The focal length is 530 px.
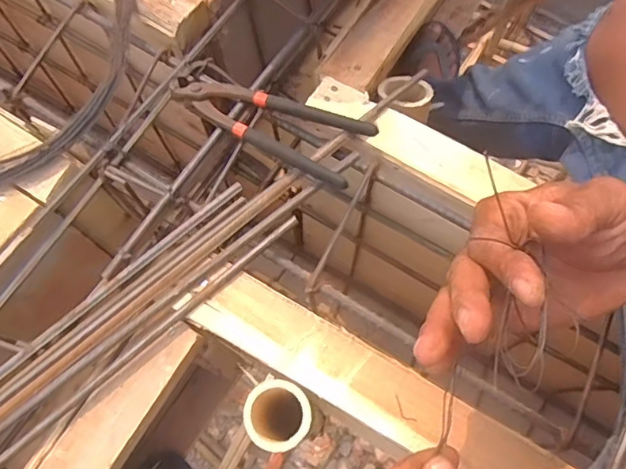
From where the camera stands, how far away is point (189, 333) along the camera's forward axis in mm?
507

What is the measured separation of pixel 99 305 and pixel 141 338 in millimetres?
49

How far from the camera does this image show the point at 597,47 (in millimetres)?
469

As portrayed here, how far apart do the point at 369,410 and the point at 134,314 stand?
0.232 metres

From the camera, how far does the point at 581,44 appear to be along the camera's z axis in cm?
48.1

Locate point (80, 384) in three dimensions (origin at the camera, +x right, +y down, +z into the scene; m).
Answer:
(-0.208, 0.134, 0.479)

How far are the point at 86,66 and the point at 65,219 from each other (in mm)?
372

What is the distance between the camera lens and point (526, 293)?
21.9 cm

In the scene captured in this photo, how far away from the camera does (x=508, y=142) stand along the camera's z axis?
619mm

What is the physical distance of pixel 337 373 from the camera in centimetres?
48.0

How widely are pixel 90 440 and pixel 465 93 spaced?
57.1 centimetres

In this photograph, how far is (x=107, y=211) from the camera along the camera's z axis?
684 mm

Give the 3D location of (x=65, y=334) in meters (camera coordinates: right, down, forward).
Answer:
(-0.226, 0.092, 0.491)

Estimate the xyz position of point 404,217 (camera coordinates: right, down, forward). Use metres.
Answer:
(0.112, -0.021, 0.651)

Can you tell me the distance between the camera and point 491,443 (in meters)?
0.467

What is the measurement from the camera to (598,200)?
227mm

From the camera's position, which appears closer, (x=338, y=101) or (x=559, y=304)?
(x=559, y=304)

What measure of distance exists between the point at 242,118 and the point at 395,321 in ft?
1.875

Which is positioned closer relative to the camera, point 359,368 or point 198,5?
point 359,368

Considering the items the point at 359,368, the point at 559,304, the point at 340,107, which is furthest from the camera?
the point at 340,107

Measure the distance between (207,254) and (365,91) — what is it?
251mm

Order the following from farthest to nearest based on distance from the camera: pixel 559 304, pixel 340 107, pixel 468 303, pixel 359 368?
1. pixel 340 107
2. pixel 359 368
3. pixel 559 304
4. pixel 468 303

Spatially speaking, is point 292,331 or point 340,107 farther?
point 340,107
